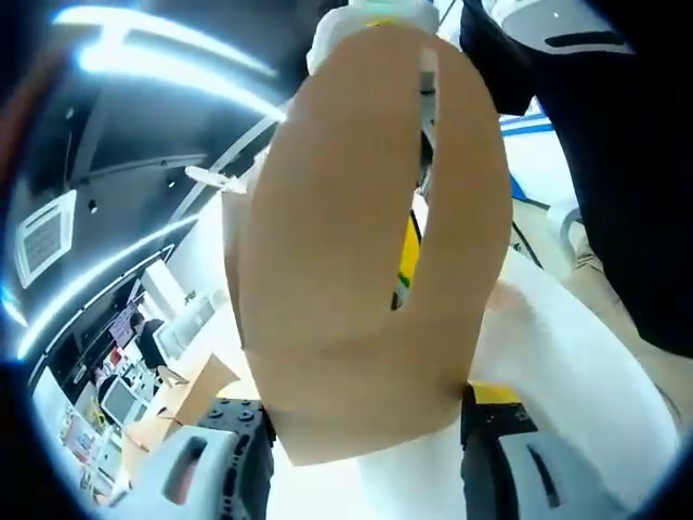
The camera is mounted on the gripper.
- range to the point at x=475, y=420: 67 mm
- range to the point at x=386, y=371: 83 mm
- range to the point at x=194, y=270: 4338 mm
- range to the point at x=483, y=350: 149 mm
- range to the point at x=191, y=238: 4128 mm
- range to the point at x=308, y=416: 82 mm
